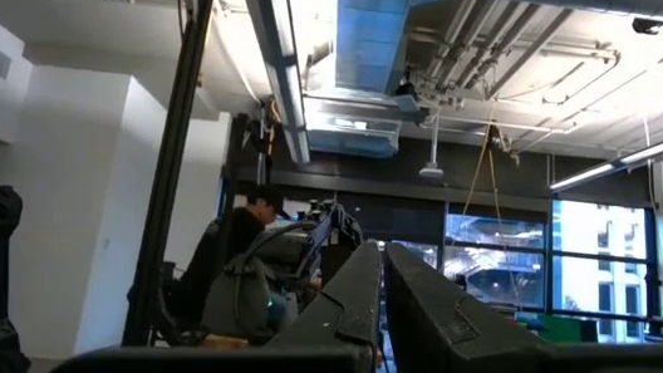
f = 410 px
depth of the spot at pixel (x=94, y=217)
=> 3.48 m.
For this image, determine the depth of the spot at pixel (x=604, y=329).
=> 4.19 m.
What is the depth separation between the spot at pixel (x=397, y=248) and the spot at pixel (x=487, y=87), the farther of the two?
=> 3.46 m.
Please tell me the depth of the spot at pixel (x=251, y=359) as seen from the camera.
=> 0.04 m.
Based on this photo, what's the distance between the spot at pixel (x=397, y=248) and the spot at pixel (x=604, y=329)?
=> 5.23 m.
How far is the spot at pixel (x=137, y=175) from me, looking through this camera?
=> 3.88 m.
Has the spot at pixel (x=65, y=137) got more than 1.5 m of space between it and the camera?
=> Yep.
